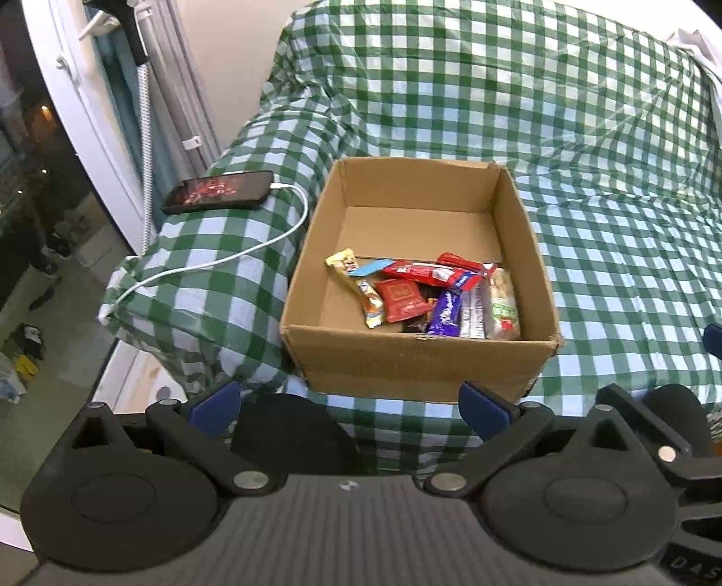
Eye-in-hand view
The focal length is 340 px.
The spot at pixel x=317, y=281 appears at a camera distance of 17.5 inches.
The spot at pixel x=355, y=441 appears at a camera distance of 17.3 inches.
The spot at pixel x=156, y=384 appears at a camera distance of 37.2 inches.
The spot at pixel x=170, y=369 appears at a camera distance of 15.3 inches.
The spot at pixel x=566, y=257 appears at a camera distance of 20.1 inches.
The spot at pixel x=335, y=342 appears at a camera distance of 12.9 inches.
